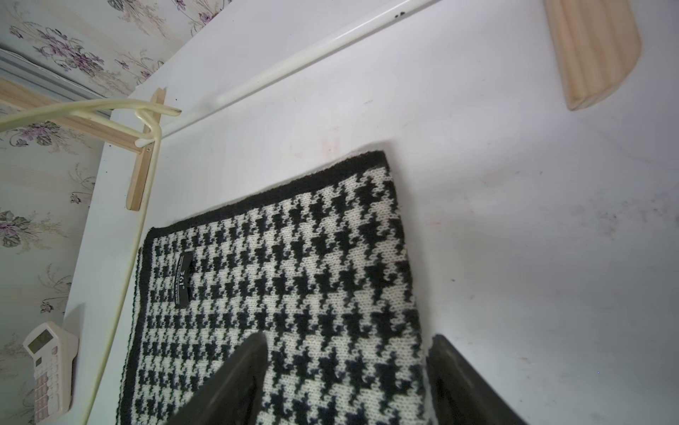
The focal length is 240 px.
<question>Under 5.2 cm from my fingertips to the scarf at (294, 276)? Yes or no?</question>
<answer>no</answer>
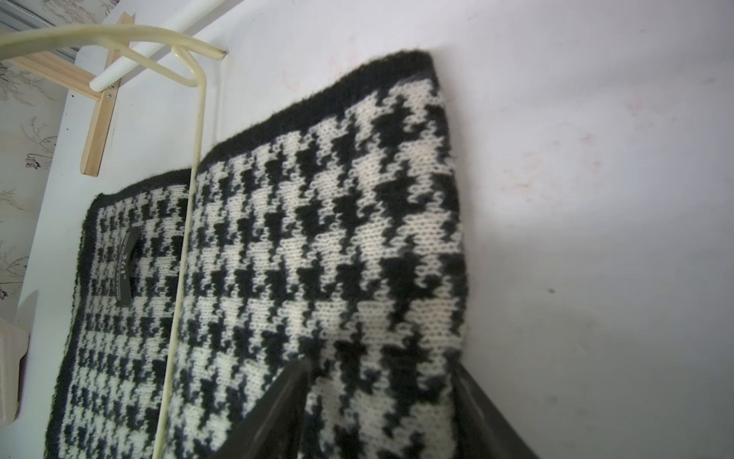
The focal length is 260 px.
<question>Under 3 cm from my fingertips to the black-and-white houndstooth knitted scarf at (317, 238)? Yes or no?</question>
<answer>no</answer>
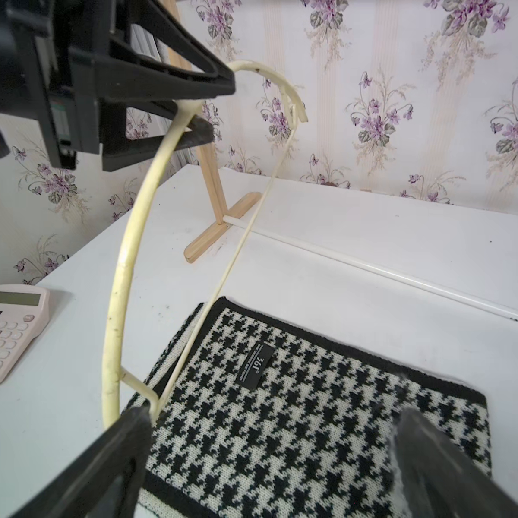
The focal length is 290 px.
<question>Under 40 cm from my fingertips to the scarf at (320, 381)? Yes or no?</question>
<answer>yes</answer>
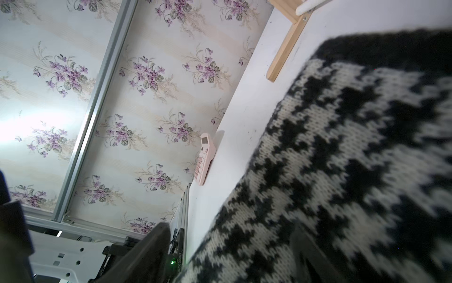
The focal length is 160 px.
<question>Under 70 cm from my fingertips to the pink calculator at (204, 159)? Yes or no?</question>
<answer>yes</answer>
